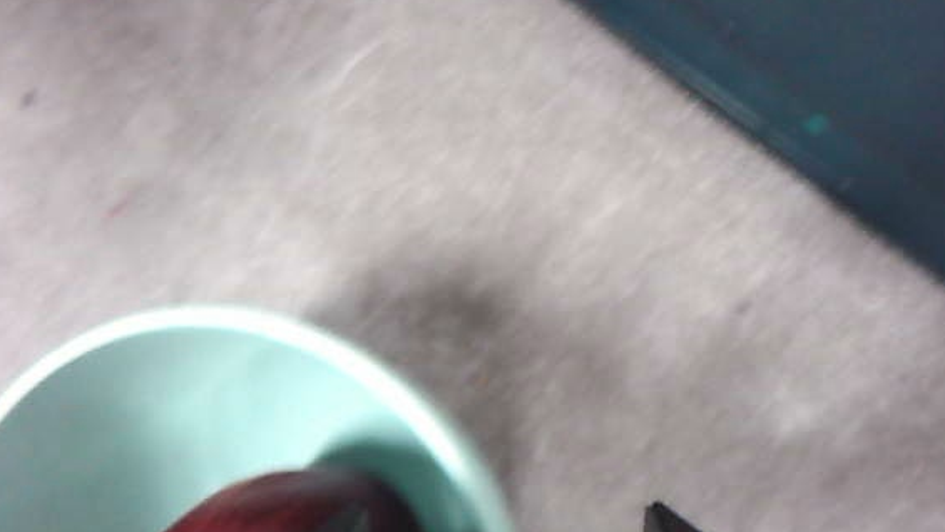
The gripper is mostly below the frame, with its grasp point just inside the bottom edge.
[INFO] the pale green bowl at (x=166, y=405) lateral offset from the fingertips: Left 7.1 centimetres
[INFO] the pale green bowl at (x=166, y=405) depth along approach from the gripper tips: 4.0 centimetres
